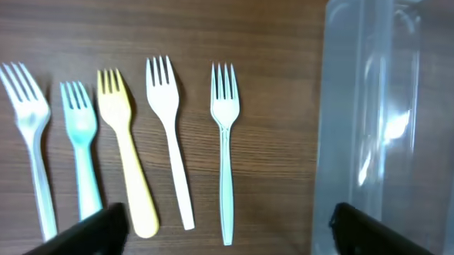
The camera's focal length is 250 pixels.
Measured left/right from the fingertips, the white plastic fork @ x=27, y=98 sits 18.1cm left.
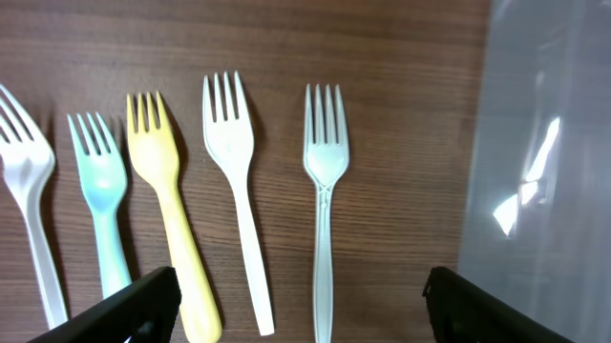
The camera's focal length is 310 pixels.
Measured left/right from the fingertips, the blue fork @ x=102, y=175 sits 11.7cm left.
